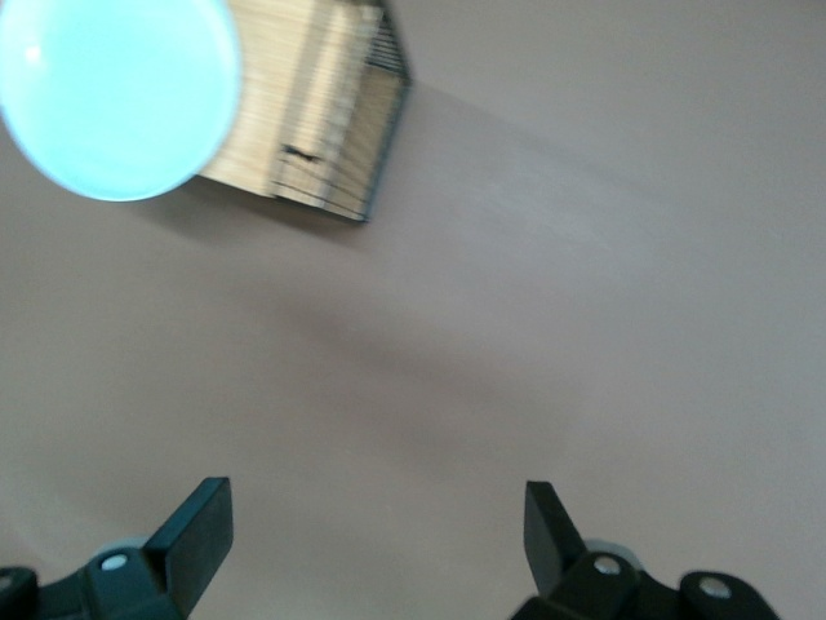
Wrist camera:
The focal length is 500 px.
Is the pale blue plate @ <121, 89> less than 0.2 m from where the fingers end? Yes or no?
no
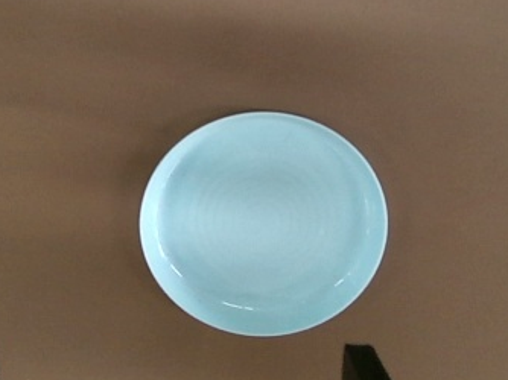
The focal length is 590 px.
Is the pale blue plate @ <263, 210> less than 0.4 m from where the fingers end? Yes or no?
yes
